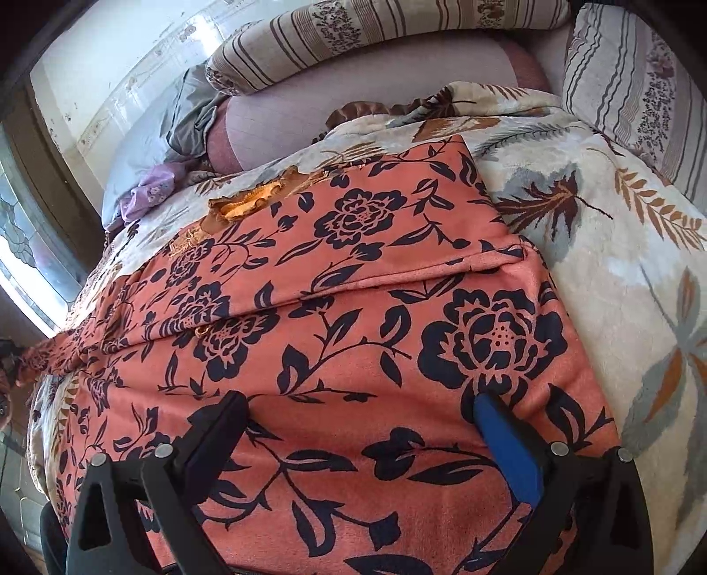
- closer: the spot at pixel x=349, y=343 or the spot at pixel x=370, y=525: spot at pixel x=370, y=525
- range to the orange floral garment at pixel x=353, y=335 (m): 0.140
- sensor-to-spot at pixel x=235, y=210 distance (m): 0.298
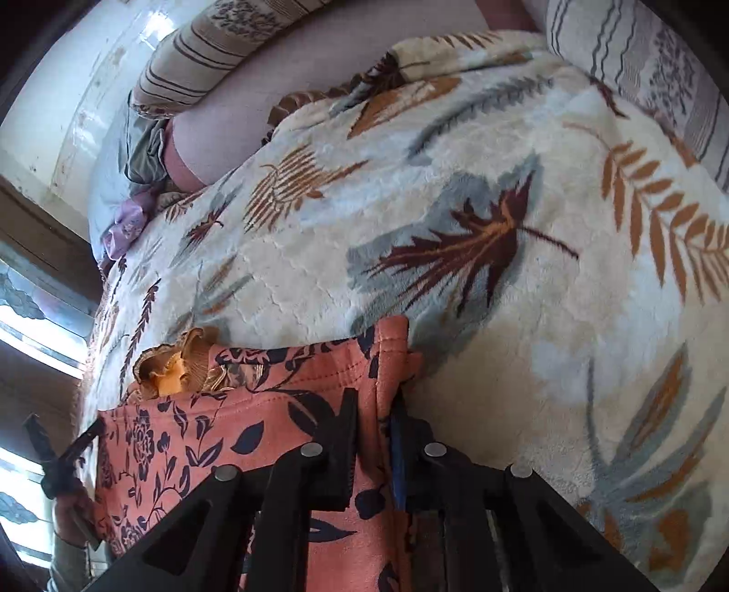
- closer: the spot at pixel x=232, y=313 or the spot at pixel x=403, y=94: spot at pixel x=232, y=313
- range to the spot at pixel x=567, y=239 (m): 0.123
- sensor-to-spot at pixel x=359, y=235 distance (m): 0.199
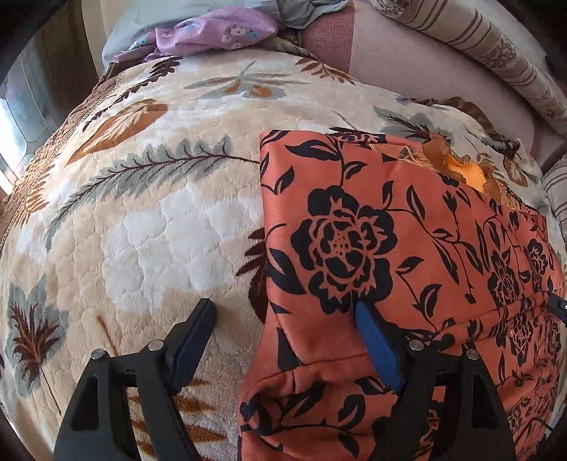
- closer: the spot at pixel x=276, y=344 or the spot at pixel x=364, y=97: spot at pixel x=276, y=344
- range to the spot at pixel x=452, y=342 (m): 0.095
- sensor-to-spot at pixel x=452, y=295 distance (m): 0.111
